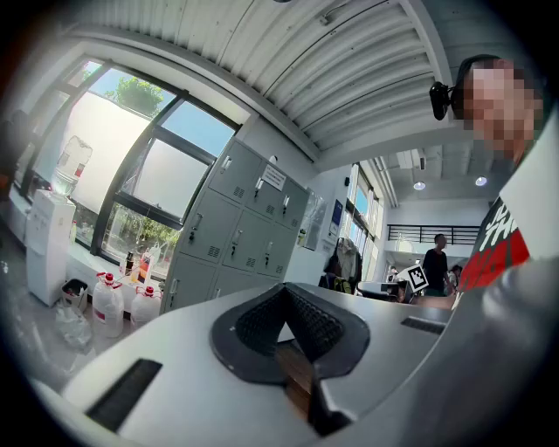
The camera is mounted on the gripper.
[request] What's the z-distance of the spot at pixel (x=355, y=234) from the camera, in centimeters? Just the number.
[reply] 385.2
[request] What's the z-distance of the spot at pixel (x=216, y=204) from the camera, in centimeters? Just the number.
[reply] 83.4
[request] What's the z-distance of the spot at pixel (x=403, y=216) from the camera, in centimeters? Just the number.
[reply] 496.5
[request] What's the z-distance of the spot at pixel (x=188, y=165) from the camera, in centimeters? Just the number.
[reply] 131.1
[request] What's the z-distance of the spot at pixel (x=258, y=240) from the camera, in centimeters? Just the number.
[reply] 103.2
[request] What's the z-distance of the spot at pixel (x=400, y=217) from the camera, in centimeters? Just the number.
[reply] 510.1
